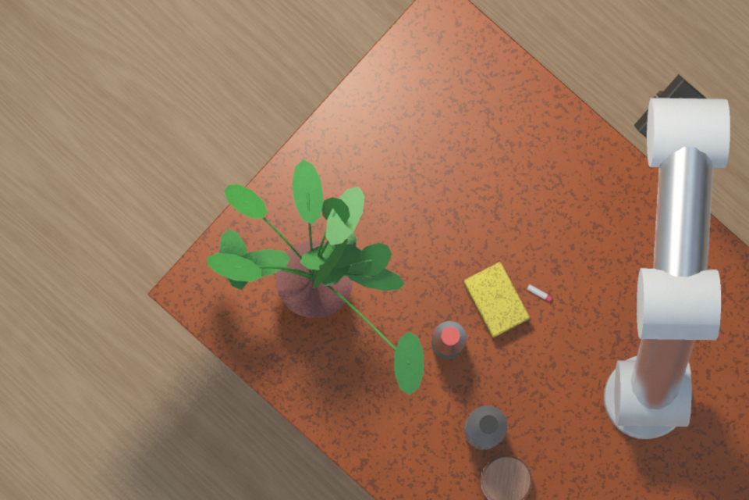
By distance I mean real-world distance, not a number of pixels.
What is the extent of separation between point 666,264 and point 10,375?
1.588m

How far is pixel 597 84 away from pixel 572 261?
2.441 ft

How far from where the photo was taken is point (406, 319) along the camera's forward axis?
459.6 centimetres

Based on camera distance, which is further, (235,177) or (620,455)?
(235,177)

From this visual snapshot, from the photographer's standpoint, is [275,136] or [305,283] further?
[275,136]

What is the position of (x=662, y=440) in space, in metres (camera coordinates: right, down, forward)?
(0.480, 0.317, 4.576)

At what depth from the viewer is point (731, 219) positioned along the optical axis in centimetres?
523.7

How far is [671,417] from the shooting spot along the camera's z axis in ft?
14.532

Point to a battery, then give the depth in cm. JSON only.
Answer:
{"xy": [539, 293], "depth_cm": 459.1}

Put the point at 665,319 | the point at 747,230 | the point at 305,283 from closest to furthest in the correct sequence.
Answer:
the point at 665,319 → the point at 305,283 → the point at 747,230

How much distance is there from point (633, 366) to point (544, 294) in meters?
0.231

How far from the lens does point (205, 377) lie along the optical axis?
5198 millimetres

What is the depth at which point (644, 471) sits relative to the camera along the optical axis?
4570mm

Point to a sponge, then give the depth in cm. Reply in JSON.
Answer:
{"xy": [496, 300], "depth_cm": 456.3}

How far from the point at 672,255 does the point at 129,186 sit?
146.7 cm

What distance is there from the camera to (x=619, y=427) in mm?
4550

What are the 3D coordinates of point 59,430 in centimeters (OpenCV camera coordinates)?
(-59.6, 34.2, 518.5)

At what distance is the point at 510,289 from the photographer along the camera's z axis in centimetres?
456.5

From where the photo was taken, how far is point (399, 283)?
4.332 meters
